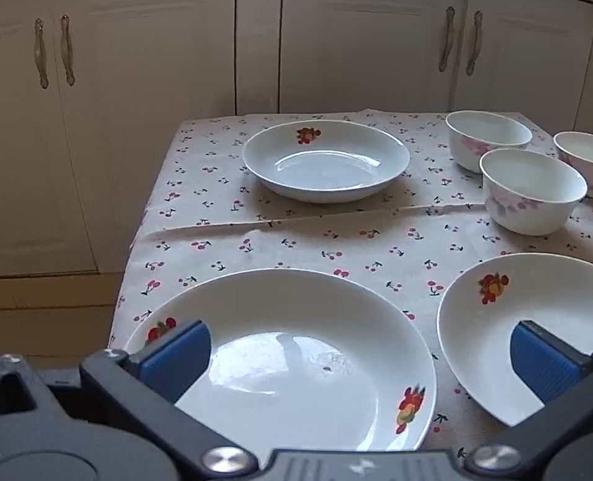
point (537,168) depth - 44 cm
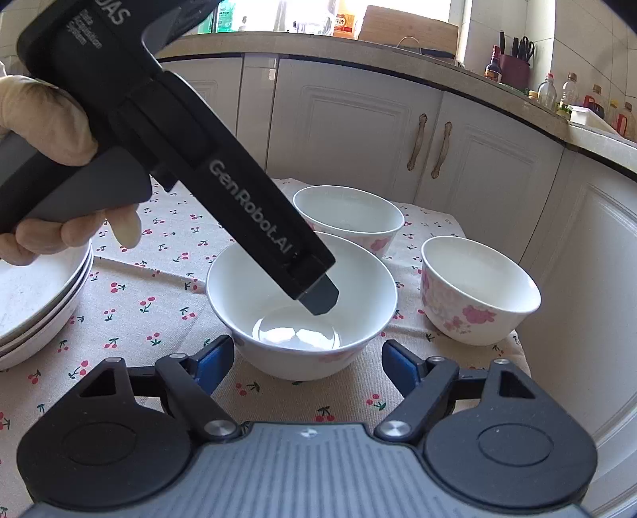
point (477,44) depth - 74 cm
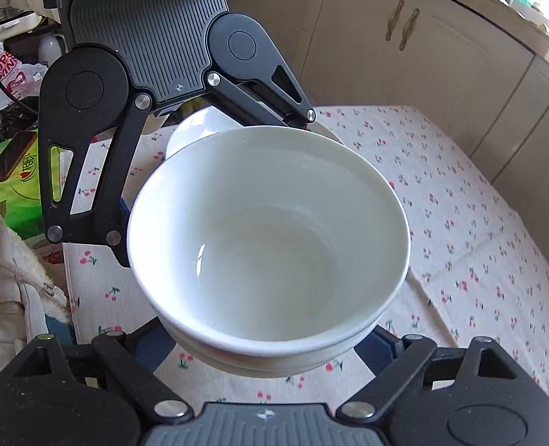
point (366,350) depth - 11 cm
